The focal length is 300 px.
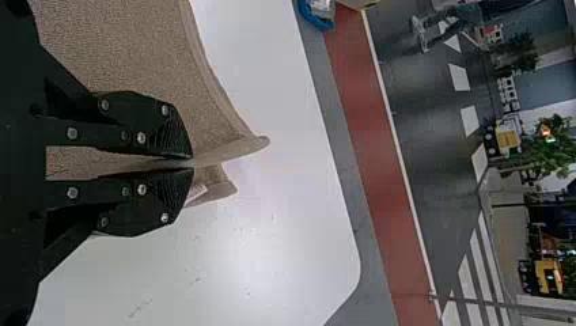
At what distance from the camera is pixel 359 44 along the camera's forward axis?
8.623ft

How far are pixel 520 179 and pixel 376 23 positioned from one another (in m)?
6.99

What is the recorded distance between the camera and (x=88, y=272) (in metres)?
0.21

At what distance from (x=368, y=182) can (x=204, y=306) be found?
2.14m

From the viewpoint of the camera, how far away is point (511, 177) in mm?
7755

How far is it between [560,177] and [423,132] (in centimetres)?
573.9

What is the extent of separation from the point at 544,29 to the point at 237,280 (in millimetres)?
14340

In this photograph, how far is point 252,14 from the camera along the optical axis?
386 mm

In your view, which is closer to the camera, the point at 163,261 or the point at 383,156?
the point at 163,261

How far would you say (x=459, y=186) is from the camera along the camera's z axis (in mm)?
4638

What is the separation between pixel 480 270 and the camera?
460.6 centimetres

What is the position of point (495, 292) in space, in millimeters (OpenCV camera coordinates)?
(3561, 2304, 5132)

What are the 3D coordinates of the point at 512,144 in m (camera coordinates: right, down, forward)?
(5.423, -0.421, 7.193)

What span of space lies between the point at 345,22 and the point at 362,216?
5.325 feet

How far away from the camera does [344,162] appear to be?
2.06m

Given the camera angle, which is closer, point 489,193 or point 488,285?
point 488,285

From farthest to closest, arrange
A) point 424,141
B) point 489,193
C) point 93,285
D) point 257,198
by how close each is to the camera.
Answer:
point 489,193, point 424,141, point 257,198, point 93,285

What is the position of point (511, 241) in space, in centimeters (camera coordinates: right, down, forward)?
(543.0, 197.0, 724.4)

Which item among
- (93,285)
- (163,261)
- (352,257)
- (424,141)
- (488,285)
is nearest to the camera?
(93,285)

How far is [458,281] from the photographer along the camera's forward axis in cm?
365.6

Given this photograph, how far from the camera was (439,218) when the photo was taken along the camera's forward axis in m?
3.52

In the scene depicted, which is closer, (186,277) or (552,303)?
(186,277)

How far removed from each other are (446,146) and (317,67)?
3286 millimetres
